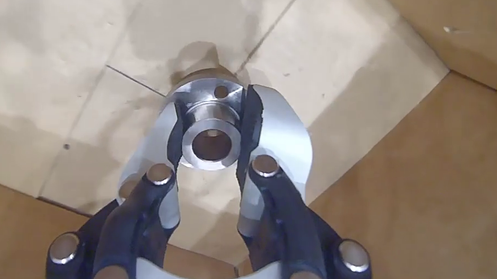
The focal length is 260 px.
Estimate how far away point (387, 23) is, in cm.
14.6
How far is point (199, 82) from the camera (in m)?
0.123
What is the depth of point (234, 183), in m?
0.194
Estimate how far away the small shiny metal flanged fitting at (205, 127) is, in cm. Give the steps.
Actual span ~ 4.9 cm
Edge pixels: (205, 69), (205, 170)
Span in the image = 170 - 69 = 101 px
Depth = focal length * actual span / span in the image = 260 * 4.9 / 101 = 12.6 cm
